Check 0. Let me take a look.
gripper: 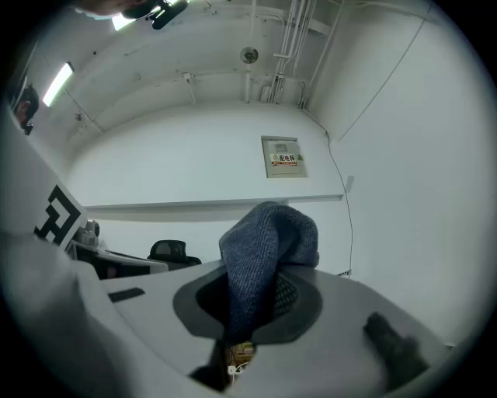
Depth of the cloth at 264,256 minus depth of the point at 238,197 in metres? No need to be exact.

-0.94

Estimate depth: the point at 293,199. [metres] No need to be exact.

1.08

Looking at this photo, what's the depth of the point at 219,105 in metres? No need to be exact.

1.46

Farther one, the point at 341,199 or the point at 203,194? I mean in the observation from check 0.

point at 341,199

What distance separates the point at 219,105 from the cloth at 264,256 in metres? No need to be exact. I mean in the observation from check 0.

2.05

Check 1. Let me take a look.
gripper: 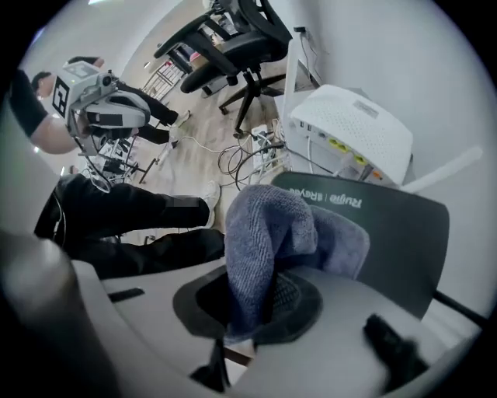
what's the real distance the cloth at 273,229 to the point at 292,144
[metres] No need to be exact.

0.16

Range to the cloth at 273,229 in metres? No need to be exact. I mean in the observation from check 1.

0.07

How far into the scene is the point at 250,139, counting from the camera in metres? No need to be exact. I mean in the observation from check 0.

1.24

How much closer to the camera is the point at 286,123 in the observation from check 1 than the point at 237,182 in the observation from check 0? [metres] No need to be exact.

0.86

